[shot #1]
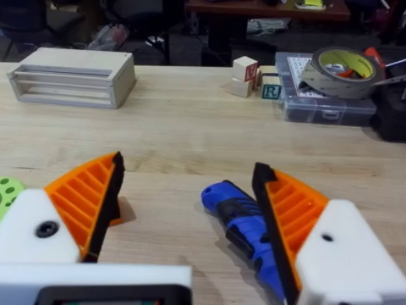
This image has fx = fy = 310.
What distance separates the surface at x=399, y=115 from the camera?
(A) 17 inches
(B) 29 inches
A

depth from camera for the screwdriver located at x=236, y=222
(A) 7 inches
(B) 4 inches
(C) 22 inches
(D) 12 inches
D

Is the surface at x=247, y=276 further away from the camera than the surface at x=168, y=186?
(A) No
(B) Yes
A

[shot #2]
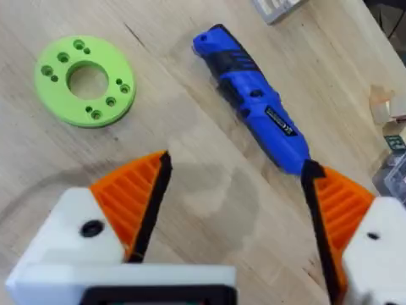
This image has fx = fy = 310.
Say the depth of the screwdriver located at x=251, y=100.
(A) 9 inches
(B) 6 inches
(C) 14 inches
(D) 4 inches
C

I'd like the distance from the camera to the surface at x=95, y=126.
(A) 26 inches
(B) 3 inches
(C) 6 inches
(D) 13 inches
D

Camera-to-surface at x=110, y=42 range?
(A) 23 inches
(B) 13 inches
B

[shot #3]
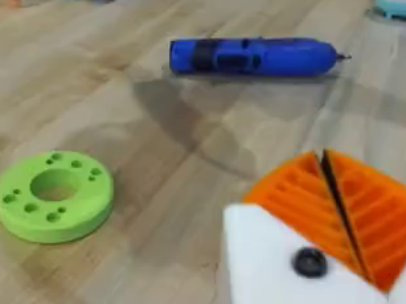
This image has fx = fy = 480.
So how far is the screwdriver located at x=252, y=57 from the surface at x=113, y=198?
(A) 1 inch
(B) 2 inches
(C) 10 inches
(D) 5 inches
C

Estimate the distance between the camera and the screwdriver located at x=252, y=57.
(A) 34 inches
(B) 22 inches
B

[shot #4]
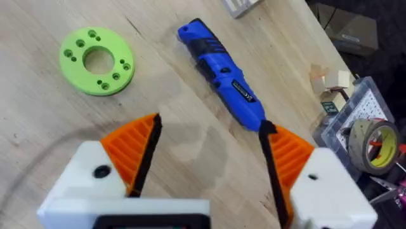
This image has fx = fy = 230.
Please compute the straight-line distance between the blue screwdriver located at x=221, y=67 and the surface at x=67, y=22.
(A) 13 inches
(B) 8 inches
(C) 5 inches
B

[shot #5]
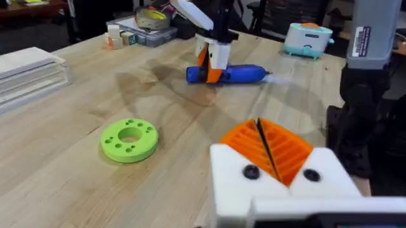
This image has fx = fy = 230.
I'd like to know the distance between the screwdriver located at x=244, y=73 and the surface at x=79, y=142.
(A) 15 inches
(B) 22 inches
A

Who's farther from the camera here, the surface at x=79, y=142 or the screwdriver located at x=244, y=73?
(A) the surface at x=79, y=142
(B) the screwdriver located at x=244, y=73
B

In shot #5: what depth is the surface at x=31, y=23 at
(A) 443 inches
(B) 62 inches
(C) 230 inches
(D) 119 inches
D

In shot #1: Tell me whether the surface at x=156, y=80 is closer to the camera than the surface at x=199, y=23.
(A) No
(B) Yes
B

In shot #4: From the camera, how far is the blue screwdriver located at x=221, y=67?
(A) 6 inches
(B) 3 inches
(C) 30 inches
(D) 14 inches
D

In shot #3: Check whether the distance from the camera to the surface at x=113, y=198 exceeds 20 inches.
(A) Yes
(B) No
B

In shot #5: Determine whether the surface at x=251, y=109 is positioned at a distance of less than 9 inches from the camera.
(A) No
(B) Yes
A

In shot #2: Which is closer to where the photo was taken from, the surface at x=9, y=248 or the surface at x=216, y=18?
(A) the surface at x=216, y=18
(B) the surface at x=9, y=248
B

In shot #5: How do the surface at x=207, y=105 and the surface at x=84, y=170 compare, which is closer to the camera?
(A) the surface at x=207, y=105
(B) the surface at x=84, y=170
B

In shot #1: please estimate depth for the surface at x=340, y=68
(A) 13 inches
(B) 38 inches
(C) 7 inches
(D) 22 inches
D

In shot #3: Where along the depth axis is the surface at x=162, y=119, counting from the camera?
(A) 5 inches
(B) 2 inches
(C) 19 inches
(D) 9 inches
C

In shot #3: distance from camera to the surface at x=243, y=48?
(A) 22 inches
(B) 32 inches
A

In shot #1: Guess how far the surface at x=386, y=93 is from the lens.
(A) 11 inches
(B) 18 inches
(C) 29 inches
B

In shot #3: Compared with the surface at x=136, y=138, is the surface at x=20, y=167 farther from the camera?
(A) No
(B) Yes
A

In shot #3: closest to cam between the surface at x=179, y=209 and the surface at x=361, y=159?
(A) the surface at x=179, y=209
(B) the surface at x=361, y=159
A

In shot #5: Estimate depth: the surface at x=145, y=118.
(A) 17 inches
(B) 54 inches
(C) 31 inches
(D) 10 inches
A

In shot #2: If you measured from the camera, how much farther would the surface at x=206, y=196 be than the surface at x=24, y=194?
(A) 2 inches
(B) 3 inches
A

